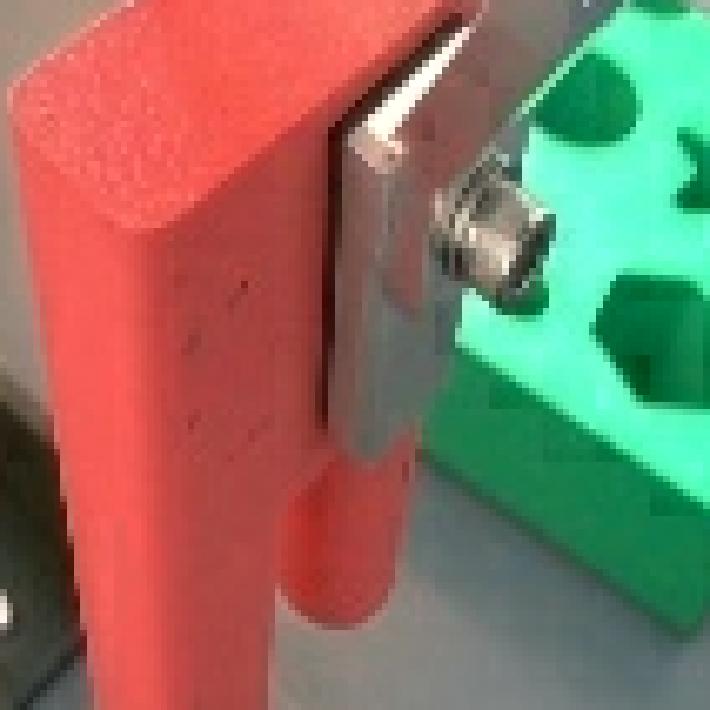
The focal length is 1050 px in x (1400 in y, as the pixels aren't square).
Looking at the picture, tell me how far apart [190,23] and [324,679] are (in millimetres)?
257

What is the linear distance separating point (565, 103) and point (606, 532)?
6.43 inches

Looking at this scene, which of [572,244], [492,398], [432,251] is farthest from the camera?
[572,244]

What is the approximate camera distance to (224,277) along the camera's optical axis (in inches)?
4.39

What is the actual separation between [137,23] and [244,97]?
0.015 meters

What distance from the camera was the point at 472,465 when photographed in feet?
1.279

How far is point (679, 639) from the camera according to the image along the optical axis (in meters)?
0.372

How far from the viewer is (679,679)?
1.194 ft

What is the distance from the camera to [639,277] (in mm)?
393

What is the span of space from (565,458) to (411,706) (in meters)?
0.082

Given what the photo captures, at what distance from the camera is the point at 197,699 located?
152 millimetres

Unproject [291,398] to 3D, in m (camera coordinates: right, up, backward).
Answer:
(-0.008, -0.004, -0.134)

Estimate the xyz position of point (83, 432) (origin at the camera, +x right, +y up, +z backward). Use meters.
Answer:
(-0.033, -0.007, -0.126)

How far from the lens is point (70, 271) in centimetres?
11.0

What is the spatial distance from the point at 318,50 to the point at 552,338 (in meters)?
0.266

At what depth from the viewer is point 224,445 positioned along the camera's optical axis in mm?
127

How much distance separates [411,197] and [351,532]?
7.3 cm

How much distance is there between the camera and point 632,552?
367 mm

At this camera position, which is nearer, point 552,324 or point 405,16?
point 405,16

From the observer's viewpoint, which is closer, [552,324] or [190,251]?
[190,251]

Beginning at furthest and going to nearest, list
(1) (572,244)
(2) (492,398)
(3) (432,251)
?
1. (1) (572,244)
2. (2) (492,398)
3. (3) (432,251)

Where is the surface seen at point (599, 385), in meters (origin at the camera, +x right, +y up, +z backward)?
(0.081, -0.008, -0.361)

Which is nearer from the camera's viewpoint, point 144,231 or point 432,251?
point 144,231
